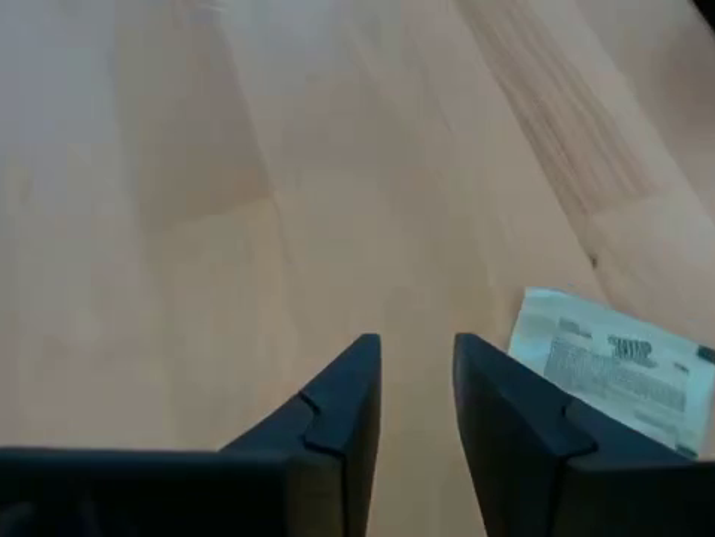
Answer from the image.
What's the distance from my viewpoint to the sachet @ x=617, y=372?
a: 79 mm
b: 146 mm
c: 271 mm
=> b
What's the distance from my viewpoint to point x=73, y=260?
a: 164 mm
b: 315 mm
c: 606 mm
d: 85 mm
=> a
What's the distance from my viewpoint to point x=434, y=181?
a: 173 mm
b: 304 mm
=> a
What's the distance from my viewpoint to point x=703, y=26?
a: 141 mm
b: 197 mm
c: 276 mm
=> b
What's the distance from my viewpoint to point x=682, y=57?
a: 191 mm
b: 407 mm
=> a
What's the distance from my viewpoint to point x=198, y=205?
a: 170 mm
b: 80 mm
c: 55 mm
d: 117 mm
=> a
